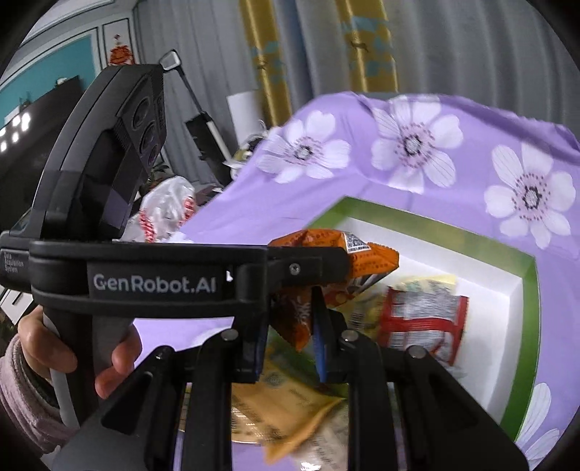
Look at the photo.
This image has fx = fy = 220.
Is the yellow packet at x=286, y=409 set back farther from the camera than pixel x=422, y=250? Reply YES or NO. NO.
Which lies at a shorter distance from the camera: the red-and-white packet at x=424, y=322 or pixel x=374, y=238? The red-and-white packet at x=424, y=322 is the nearer one.
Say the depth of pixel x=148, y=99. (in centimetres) That's 7.4 cm.
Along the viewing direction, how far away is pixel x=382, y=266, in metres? I'd estimate 0.114 m.
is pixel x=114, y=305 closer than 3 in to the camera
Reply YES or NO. YES.
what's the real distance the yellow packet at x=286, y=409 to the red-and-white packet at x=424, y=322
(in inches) 4.8 in
